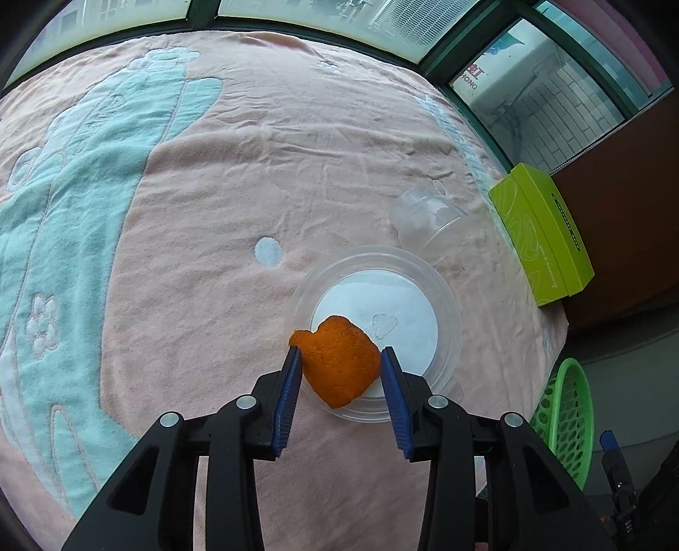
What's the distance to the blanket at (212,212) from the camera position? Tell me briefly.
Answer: The depth is 153 millimetres.
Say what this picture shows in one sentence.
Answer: A two-fingered gripper is over a soft pink and light blue cloth by a window, with an orange object, some clear plastic items, a yellow-green box and a green basket nearby.
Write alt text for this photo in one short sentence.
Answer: A black gripper with blue pads reaches toward an orange lump on a clear dish.
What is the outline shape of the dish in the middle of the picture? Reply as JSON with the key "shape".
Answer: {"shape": "round"}
